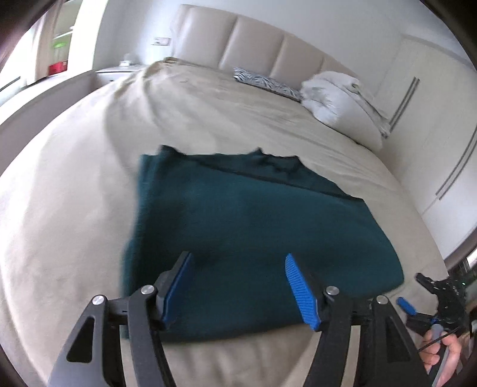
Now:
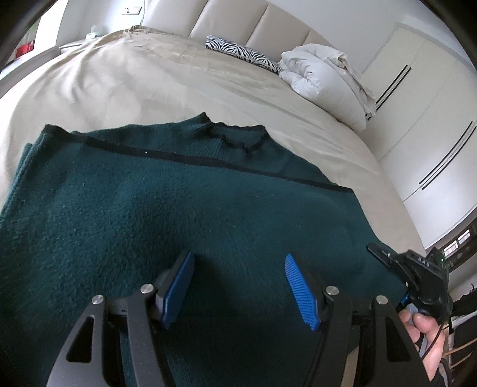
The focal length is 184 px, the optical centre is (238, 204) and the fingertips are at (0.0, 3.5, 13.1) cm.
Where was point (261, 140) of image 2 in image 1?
[296, 166]
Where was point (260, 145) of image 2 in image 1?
[296, 169]
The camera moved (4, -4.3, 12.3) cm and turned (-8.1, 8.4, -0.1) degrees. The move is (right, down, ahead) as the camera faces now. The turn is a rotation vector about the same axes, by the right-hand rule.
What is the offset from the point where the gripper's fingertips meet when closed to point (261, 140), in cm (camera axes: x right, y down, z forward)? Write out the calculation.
In image 1: (296, 166)
Lens distortion: small
Without the rotation = (296, 166) rotated by (8.1, -8.4, 0.1) degrees = (269, 140)
Shift in x = 269 − 261 = 8 px, too small to triangulate
Estimated depth ≈ 25.1 cm
Right of the camera ≈ 3.3 cm
Down from the camera ≈ -9.1 cm
From the fingertips = (right, down, depth) − fingertips = (3.3, -9.1, 25.1) − (0.0, 3.5, 13.1) = (3.3, -12.6, 12.0) cm
Between the fingers? no
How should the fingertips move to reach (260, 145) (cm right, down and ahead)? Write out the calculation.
In image 1: (296, 169)
Lens distortion: too large to triangulate
Estimated depth ≈ 24.8 cm
Right of the camera ≈ 3.1 cm
Down from the camera ≈ -8.3 cm
From the fingertips = (right, down, depth) − fingertips = (3.1, -8.3, 24.8) − (0.0, 3.5, 13.1) = (3.1, -11.8, 11.7) cm
Between the fingers? no
